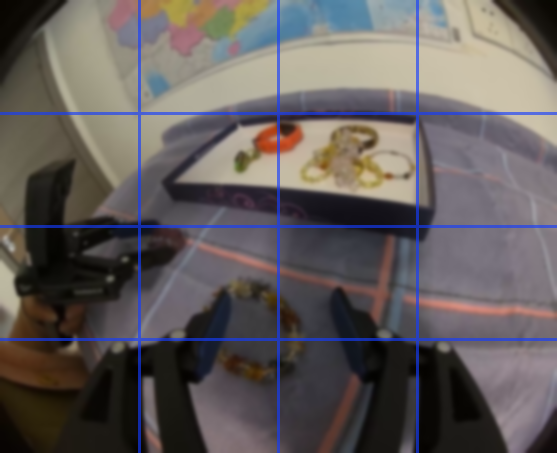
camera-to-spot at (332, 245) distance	14.9 centimetres
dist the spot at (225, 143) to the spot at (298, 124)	13.1 centimetres
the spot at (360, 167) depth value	19.0 centimetres
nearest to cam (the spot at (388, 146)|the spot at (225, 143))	the spot at (388, 146)
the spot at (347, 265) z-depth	13.5 centimetres
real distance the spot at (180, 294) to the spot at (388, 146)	26.6 centimetres
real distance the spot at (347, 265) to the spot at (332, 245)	2.1 centimetres
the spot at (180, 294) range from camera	15.6 centimetres
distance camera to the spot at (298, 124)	25.6 centimetres
